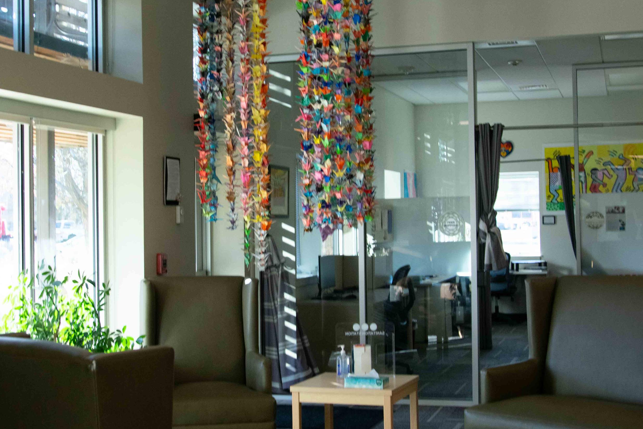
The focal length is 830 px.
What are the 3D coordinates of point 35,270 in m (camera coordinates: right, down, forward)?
(-1.73, 0.34, 4.95)

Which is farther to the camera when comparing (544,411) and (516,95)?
(516,95)

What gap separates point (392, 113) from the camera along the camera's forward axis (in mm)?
6514

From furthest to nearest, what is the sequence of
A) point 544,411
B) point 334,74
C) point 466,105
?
point 466,105 → point 334,74 → point 544,411

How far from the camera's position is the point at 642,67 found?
6.54m

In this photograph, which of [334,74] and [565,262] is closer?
[334,74]

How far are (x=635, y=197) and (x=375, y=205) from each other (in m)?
1.96

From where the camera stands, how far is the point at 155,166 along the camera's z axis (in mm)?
5801

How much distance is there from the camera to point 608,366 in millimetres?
4449

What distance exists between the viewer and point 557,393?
4.60 m

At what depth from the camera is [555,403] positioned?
166 inches

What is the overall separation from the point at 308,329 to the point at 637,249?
256 cm

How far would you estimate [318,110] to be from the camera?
536 centimetres

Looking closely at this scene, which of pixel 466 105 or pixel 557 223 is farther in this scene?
pixel 557 223

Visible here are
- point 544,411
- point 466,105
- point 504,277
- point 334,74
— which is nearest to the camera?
point 544,411

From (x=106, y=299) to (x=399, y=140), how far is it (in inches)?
99.3

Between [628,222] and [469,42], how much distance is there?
180 centimetres

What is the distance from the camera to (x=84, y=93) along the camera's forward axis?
16.5 ft

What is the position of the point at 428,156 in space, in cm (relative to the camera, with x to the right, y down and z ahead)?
(82, -45, 647)

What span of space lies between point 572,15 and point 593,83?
1.01m

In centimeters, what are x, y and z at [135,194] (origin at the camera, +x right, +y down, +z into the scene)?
(-127, -14, 564)

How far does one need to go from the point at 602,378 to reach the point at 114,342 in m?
2.79

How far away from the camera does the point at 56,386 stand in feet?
7.02
